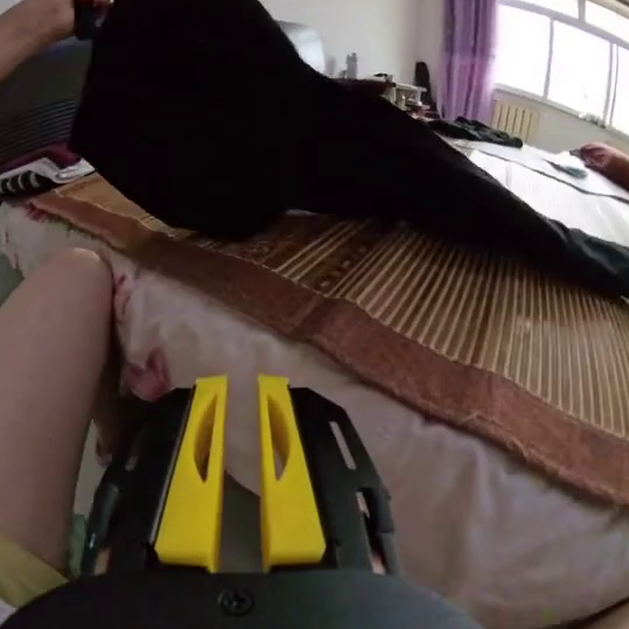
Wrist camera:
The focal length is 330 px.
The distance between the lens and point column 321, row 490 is 7 centimetres.
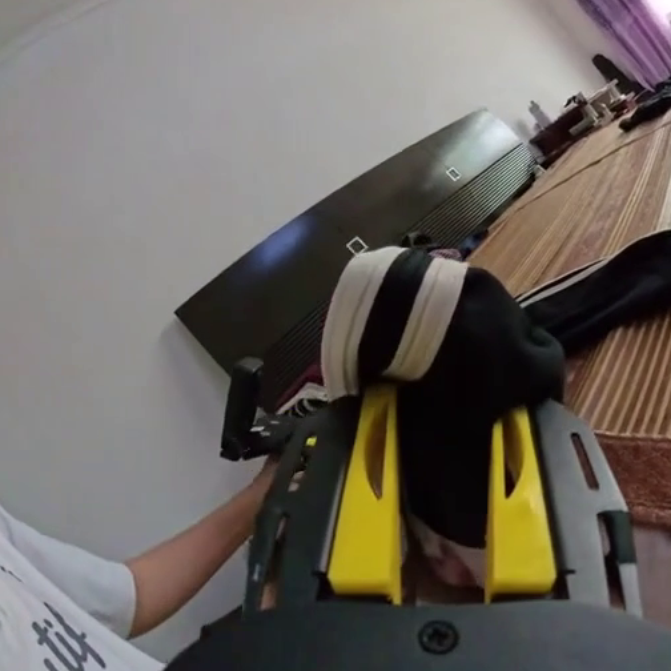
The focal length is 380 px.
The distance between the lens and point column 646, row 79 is 258 centimetres.
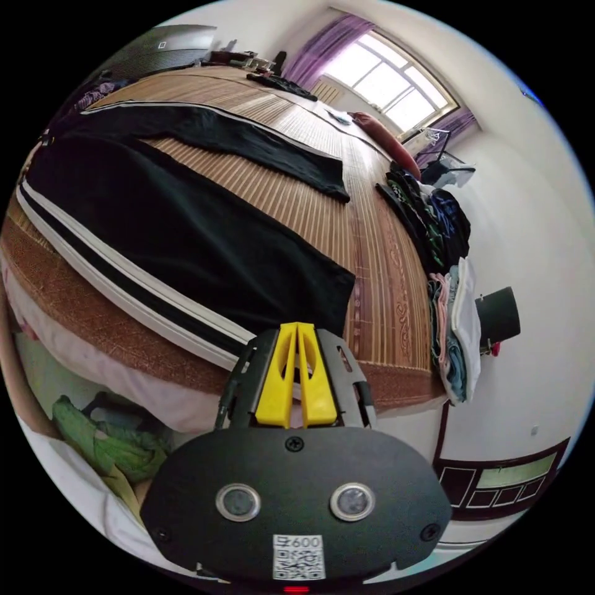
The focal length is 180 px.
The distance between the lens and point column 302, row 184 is 36 centimetres.
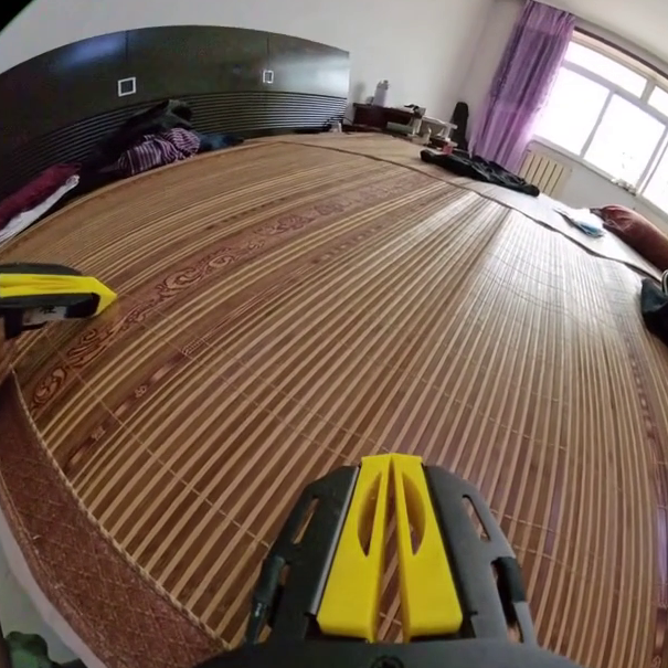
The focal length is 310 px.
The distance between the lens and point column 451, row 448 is 22 centimetres.
